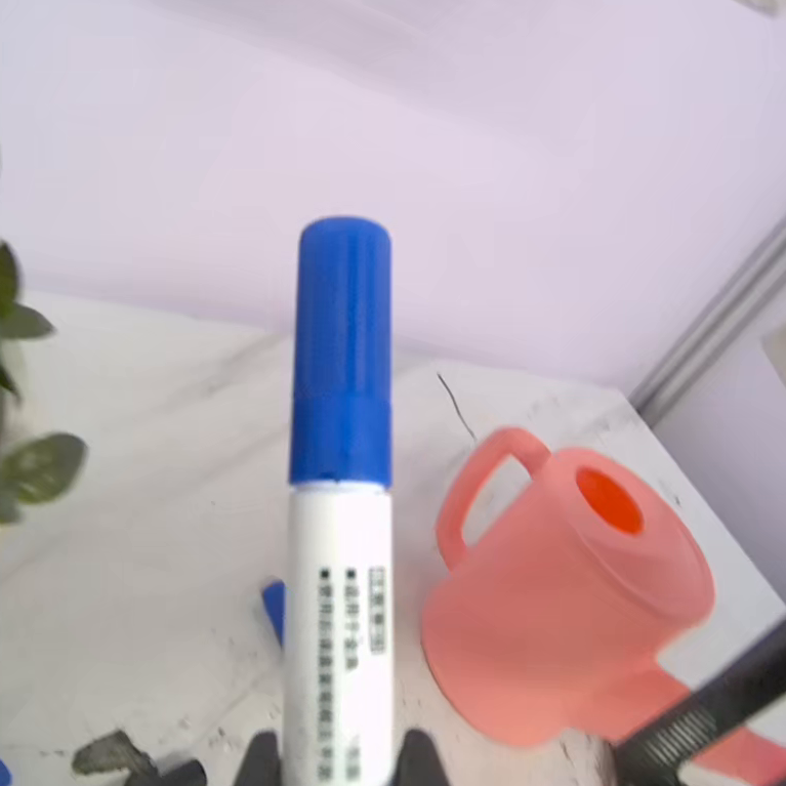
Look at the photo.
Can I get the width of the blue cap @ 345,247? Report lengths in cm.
1.2cm
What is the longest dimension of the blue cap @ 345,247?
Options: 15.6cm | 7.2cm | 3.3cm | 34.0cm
3.3cm
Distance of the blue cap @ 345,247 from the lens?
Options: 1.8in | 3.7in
3.7in
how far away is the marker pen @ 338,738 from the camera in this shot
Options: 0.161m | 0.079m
0.079m
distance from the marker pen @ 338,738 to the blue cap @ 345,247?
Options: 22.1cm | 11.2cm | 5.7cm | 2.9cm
5.7cm
